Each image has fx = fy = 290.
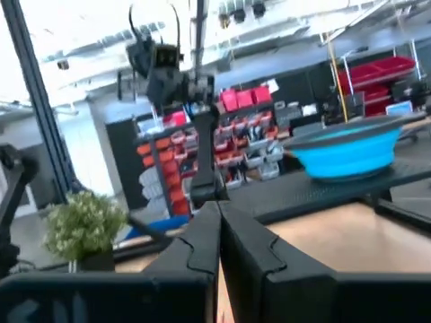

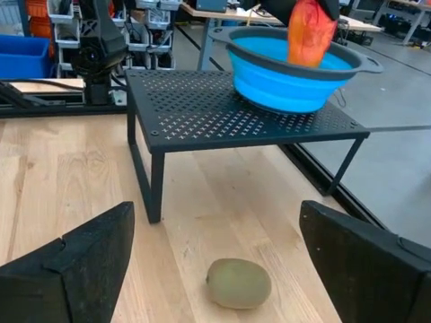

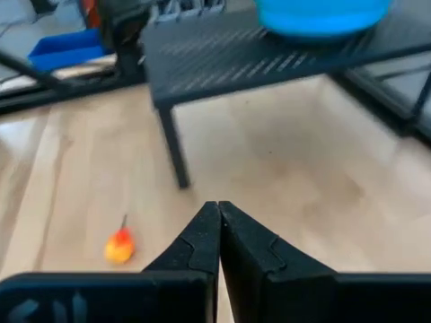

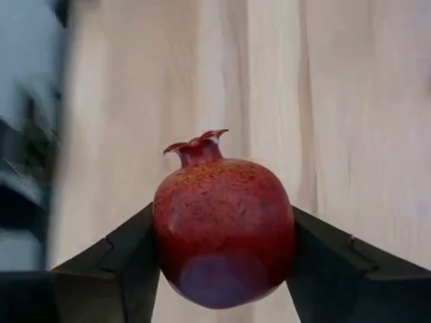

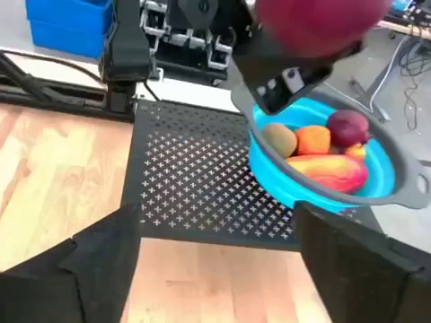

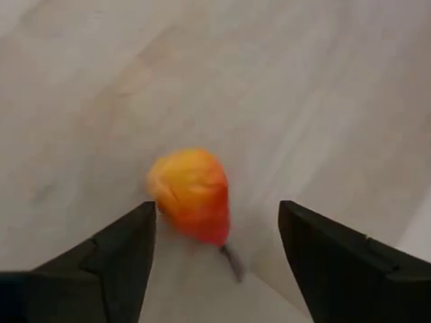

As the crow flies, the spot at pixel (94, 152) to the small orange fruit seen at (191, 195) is five centimetres.
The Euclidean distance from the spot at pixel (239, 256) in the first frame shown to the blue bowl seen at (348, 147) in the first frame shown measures forty-five centimetres.
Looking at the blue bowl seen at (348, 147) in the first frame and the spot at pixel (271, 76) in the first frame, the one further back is the spot at pixel (271, 76) in the first frame.
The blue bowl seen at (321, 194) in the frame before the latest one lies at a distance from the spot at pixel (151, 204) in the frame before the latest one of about seventeen centimetres.
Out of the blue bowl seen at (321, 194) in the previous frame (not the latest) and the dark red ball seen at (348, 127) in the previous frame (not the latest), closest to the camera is the blue bowl.
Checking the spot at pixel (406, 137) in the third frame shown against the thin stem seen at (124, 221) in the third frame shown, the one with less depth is the thin stem seen at (124, 221) in the third frame shown.
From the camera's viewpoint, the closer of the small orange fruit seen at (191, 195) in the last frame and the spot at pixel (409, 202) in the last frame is the small orange fruit seen at (191, 195) in the last frame.
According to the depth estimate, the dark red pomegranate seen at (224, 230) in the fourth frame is eight centimetres from the camera.
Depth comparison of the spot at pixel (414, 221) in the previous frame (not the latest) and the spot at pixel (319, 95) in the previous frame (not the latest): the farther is the spot at pixel (414, 221) in the previous frame (not the latest).
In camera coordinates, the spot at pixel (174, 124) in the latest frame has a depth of thirteen centimetres.
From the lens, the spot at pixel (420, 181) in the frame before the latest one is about thirty-four centimetres away.
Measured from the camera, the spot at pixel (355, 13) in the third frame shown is thirty centimetres away.
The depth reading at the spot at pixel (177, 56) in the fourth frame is twenty-six centimetres.
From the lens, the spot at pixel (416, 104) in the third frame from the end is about twenty-one centimetres away.
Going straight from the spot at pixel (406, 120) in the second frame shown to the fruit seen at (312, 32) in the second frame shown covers three hundred thirty-eight centimetres.
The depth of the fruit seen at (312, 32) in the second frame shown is thirty-nine centimetres.
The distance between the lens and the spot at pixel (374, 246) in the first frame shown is fifty-five centimetres.
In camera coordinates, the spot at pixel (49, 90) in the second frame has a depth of fifty-nine centimetres.
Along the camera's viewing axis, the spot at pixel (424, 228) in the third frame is thirty-one centimetres out.
